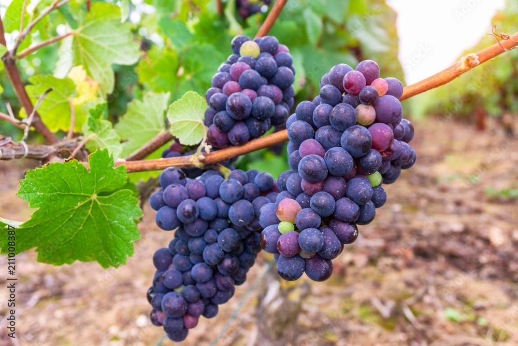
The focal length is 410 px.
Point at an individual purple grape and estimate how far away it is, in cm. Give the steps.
Position in the image: (356, 140)
Edges: (346, 129), (367, 152)
Size in pixels = sqrt((367 - 346)^2 + (152 - 129)^2) = 31 px
Actual size ≈ 1.5 cm
Distance from the camera = focal length * actual size / size in pixels = 410 * 1.5 / 31 = 19.8 cm
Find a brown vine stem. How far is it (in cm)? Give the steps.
Position in the image: (41, 45)
Edges: (16, 56), (73, 32)
Size in pixels = sqrt((73 - 16)^2 + (56 - 32)^2) = 62 px
Actual size ≈ 4.5 cm
Distance from the camera = focal length * actual size / size in pixels = 410 * 4.5 / 62 = 29.8 cm
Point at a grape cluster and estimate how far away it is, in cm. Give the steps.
Position in the image: (336, 169)
Edges: (287, 279), (378, 68)
Size in pixels = sqrt((378 - 287)^2 + (279 - 68)^2) = 230 px
Actual size ≈ 11.5 cm
Distance from the camera = focal length * actual size / size in pixels = 410 * 11.5 / 230 = 20.5 cm
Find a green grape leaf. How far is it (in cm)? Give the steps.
Position in the image: (99, 45)
Edges: (63, 76), (120, 9)
Size in pixels = sqrt((120 - 63)^2 + (76 - 9)^2) = 88 px
Actual size ≈ 7.5 cm
Distance from the camera = focal length * actual size / size in pixels = 410 * 7.5 / 88 = 34.9 cm
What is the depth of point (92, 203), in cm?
25.2
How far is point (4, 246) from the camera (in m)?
0.240
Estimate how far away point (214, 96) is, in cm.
24.5
